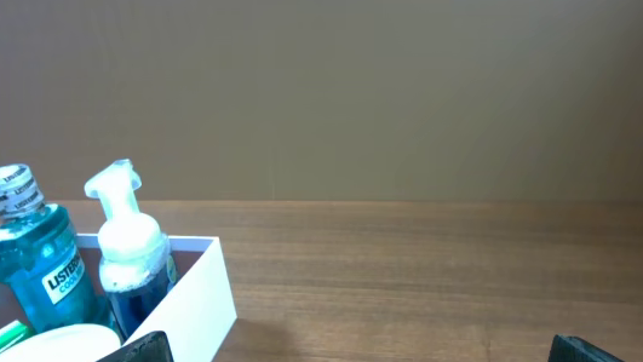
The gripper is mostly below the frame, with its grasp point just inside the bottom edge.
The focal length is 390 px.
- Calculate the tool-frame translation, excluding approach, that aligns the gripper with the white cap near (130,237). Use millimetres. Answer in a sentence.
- Aligning the claw with the white cap near (130,237) in the tool frame takes 182 millimetres left and 71 millimetres down.
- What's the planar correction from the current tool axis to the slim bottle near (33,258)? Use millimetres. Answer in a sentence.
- To line the gripper up with the slim bottle near (33,258) in its own frame, it should move 251 millimetres left and 82 millimetres down.
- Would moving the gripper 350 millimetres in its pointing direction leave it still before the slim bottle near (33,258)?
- No.
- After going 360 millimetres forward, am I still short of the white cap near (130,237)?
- No.
